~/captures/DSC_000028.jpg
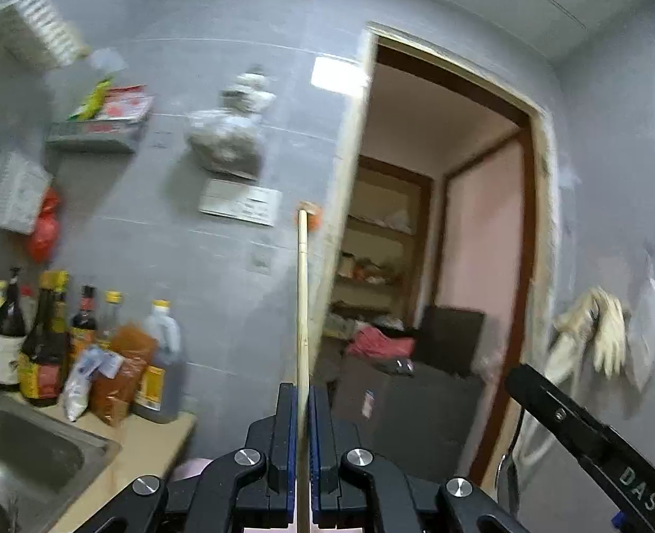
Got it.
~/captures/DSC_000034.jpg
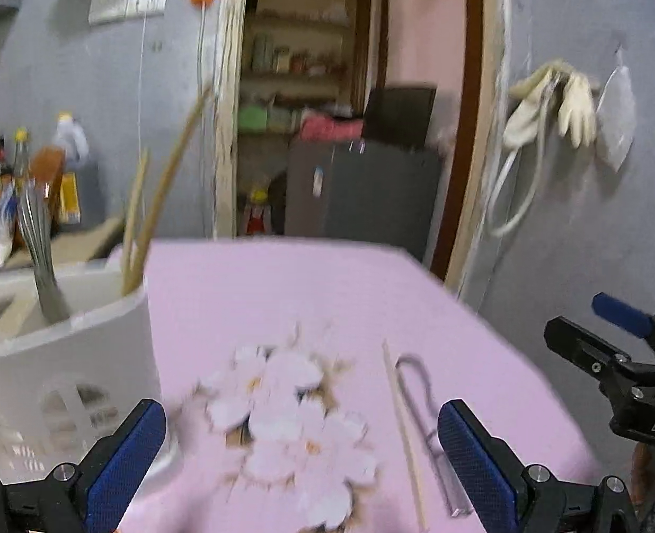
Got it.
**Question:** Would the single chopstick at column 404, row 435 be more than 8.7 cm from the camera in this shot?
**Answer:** yes

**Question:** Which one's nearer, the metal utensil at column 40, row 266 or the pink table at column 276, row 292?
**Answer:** The metal utensil is closest.

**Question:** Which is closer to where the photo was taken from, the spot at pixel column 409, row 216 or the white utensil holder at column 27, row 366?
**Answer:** The white utensil holder at column 27, row 366 is nearer.

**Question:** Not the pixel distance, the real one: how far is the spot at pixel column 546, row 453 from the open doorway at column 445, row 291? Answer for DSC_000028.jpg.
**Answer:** Around 115.7 cm, point to point.

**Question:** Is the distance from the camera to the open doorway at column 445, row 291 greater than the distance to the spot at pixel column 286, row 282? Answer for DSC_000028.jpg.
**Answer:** yes

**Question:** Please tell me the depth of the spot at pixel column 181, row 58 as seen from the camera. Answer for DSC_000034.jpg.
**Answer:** It's 52.1 cm away.

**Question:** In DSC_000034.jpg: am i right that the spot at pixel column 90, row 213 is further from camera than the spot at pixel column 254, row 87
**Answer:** no

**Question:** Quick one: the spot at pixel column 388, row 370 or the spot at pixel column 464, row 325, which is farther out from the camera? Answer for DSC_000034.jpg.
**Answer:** The spot at pixel column 464, row 325, by depth.

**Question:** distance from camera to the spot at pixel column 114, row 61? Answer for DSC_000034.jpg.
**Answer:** Estimated at 46.7 cm.

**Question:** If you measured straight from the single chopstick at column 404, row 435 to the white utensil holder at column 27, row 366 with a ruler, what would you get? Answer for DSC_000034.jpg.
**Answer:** Roughly 23.2 cm in a straight line.

